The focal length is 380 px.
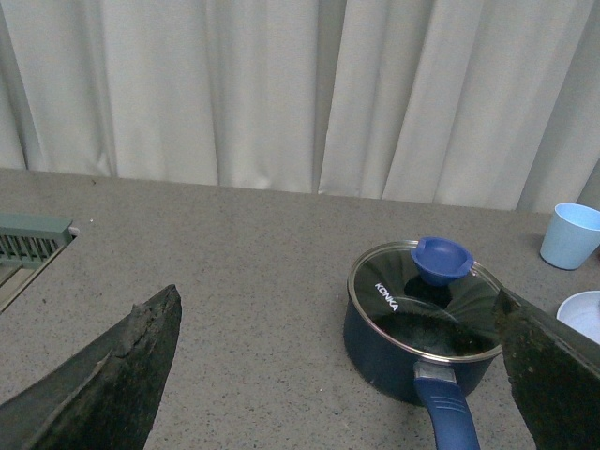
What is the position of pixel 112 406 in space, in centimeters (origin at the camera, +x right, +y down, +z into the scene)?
(-3.5, 3.3, 6.9)

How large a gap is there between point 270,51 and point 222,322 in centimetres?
42.5

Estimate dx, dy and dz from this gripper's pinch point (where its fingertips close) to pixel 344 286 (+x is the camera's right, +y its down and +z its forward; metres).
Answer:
(0.052, 0.057, 0.414)

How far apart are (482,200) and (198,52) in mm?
579

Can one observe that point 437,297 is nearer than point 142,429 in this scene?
No

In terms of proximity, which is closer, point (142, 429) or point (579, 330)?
point (142, 429)

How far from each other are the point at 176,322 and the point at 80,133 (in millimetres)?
739

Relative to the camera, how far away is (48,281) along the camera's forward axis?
1.609 feet

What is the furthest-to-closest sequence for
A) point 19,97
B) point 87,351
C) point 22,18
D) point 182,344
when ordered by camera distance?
point 19,97, point 22,18, point 182,344, point 87,351

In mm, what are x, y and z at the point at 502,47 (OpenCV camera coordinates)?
(315, -287, 578)

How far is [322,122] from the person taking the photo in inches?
26.28

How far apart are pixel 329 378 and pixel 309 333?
0.062 m

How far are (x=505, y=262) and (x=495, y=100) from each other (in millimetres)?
267

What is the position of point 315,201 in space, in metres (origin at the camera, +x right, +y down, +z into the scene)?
(0.030, -0.057, 0.708)

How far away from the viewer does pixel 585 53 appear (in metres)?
0.594

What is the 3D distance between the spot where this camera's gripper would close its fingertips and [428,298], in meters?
0.306

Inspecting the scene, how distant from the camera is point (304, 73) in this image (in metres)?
0.607

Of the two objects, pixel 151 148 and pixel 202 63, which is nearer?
pixel 202 63

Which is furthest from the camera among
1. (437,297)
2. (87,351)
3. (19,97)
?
(19,97)

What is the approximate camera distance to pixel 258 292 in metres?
0.495

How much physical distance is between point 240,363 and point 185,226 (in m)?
0.287

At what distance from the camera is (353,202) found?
715mm

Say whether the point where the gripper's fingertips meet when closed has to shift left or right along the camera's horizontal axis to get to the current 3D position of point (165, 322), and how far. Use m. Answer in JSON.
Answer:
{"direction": "left", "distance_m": 0.042}

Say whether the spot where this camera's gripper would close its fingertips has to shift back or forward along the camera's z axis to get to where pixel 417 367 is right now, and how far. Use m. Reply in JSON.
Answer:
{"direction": "forward", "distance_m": 0.224}

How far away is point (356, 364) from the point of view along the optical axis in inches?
15.70

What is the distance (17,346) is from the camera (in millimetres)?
405

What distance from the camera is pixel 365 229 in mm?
639
